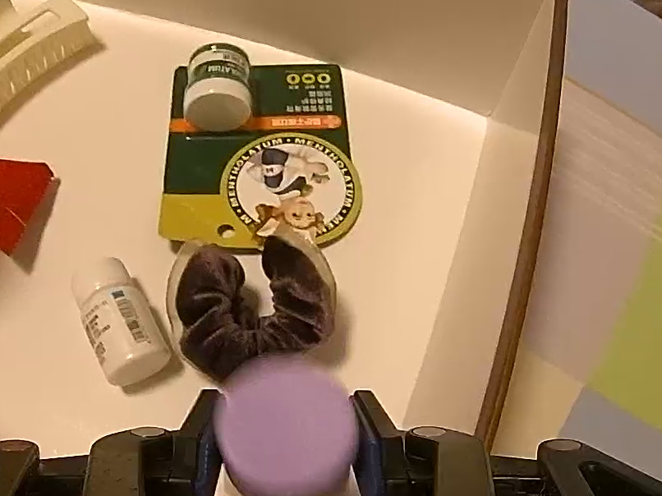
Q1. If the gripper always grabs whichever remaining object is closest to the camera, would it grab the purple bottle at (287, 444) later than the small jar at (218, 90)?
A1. no

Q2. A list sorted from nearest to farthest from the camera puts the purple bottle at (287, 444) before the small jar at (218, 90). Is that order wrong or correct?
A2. correct

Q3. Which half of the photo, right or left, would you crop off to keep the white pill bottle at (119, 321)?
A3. right

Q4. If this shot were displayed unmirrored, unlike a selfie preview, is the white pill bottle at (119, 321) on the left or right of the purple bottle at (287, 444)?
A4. left

